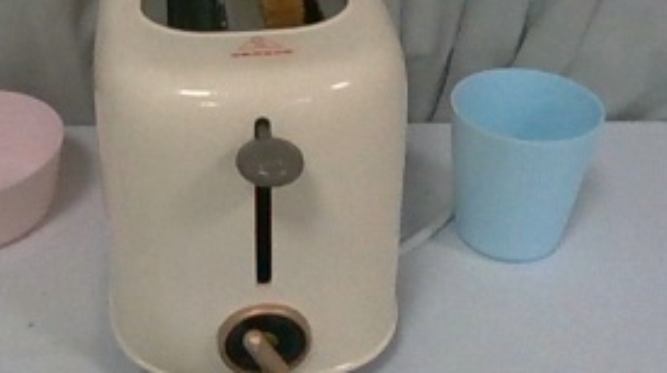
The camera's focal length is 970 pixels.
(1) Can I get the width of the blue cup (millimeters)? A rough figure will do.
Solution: 65 mm
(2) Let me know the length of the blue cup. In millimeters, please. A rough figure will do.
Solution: 103 mm
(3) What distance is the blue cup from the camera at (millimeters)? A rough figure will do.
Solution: 492 mm
